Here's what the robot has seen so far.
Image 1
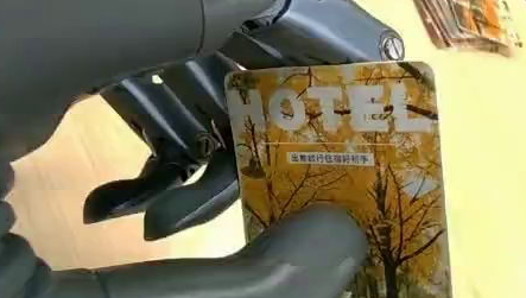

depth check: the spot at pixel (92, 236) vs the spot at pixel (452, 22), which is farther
Looks like the spot at pixel (452, 22).

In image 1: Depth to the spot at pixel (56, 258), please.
Around 20.2 centimeters.

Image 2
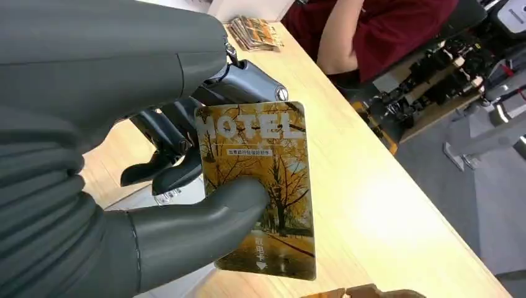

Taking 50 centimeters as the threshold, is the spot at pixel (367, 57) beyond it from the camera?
Yes.

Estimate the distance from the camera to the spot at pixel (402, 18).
59.9 centimeters or so.

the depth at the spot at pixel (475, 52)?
The depth is 173.8 centimeters.

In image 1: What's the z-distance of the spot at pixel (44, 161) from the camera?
I'd estimate 21.5 centimeters.

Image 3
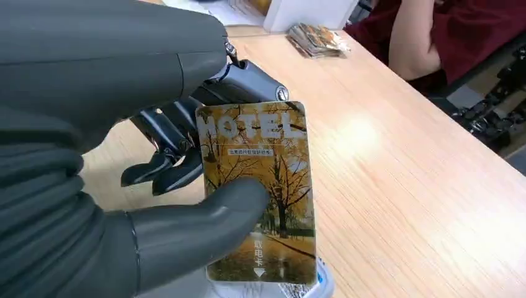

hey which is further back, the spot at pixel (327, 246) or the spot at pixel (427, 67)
Farther: the spot at pixel (427, 67)

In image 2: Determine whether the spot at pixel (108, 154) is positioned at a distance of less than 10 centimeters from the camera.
No.

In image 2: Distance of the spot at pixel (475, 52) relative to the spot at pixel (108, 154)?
Roughly 223.8 centimeters.

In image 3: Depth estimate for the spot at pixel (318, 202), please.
20.9 centimeters from the camera.

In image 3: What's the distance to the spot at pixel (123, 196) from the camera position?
Close to 16.5 centimeters.

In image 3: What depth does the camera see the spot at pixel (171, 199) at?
Around 17.6 centimeters.

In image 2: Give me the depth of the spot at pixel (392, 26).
Looks like 61.3 centimeters.

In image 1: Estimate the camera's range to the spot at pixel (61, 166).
21.8 centimeters, roughly.

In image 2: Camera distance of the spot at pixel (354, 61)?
I'd say 67.6 centimeters.

